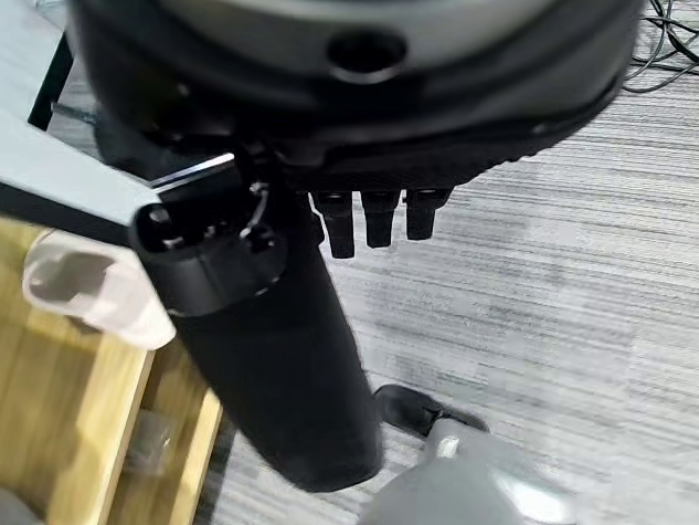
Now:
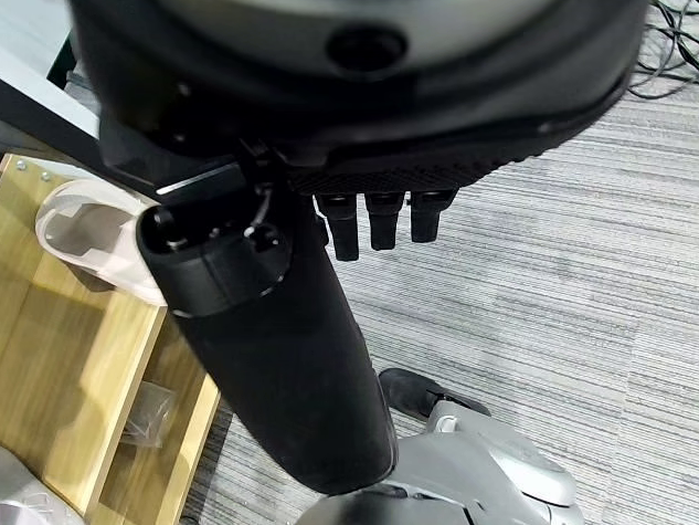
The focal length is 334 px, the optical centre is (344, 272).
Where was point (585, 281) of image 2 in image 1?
[580, 287]
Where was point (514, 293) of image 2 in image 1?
[507, 303]
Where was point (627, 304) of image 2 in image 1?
[623, 310]
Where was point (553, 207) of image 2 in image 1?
[544, 211]
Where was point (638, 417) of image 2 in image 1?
[637, 425]
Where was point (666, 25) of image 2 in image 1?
[655, 15]
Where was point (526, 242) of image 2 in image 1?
[518, 250]
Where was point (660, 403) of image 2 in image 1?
[660, 410]
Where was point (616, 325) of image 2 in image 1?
[612, 332]
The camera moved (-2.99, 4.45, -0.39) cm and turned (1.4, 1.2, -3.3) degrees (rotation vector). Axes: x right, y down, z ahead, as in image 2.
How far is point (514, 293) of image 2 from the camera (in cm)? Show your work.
Match in image 1: (507, 303)
Lens distortion: small
With the camera's turn undone = (507, 303) rotated by (-1.4, -1.2, 3.3) degrees = (497, 320)
Parallax in y = 320 - 293 = 27 px
Pixels from centre = 320 - 272 = 48 px
Depth = (focal length × move down - pixels from centre × move ahead) / parallax = (334 × 4.45 - 48 × (-0.39)) / 27 = (1486.3 - (-18.72)) / 27 = 1505.02 / 27 = 55.7 cm
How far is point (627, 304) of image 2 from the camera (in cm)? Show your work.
Match in image 1: (623, 310)
Lens distortion: small
With the camera's turn undone = (623, 310) rotated by (-1.4, -1.2, 3.3) degrees = (609, 333)
Parallax in y = 333 - 304 = 29 px
Pixels from centre = 333 - 272 = 61 px
Depth = (focal length × move down - pixels from centre × move ahead) / parallax = (334 × 4.45 - 61 × (-0.39)) / 29 = (1486.3 - (-23.79)) / 29 = 1510.09 / 29 = 52.1 cm
